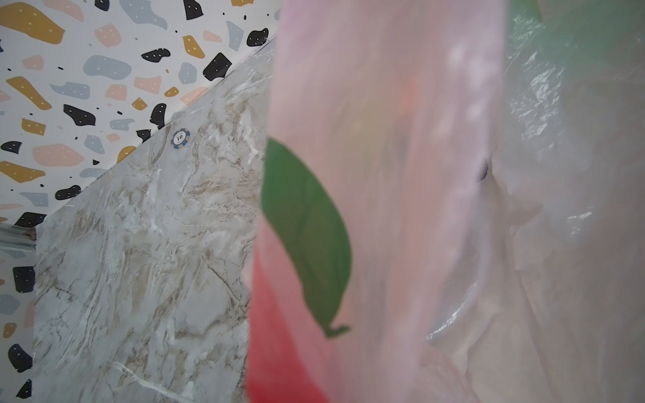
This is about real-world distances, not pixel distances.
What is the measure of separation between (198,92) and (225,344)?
45.0 cm

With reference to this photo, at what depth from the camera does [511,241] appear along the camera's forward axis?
0.733 feet

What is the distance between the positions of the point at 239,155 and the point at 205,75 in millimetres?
220

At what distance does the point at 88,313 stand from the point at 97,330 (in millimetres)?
37

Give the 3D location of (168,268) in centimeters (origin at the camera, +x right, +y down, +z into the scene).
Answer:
(-22.4, 7.7, 33.7)

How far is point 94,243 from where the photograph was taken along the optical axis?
399mm

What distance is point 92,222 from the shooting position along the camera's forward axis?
419 mm

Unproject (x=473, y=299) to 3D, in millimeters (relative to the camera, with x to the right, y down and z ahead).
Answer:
(150, 79, 218)

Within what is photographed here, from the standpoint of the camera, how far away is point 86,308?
358mm

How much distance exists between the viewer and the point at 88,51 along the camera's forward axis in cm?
35.0

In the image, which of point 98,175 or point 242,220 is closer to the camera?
point 242,220

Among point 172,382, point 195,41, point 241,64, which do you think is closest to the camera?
point 172,382

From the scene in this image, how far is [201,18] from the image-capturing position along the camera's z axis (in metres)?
0.392

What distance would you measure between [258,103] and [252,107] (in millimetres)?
12

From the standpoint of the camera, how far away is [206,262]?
321 mm

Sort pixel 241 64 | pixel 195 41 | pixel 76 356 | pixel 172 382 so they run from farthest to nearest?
pixel 241 64
pixel 195 41
pixel 76 356
pixel 172 382

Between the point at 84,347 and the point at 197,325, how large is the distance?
202 millimetres

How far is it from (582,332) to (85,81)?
69.8cm

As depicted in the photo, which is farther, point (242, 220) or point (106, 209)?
point (106, 209)

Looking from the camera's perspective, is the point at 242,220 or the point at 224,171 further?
the point at 224,171

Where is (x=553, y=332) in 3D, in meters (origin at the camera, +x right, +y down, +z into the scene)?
(0.204, 0.097, 0.195)

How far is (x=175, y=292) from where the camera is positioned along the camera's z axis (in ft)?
1.049

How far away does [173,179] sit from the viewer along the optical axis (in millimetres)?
392
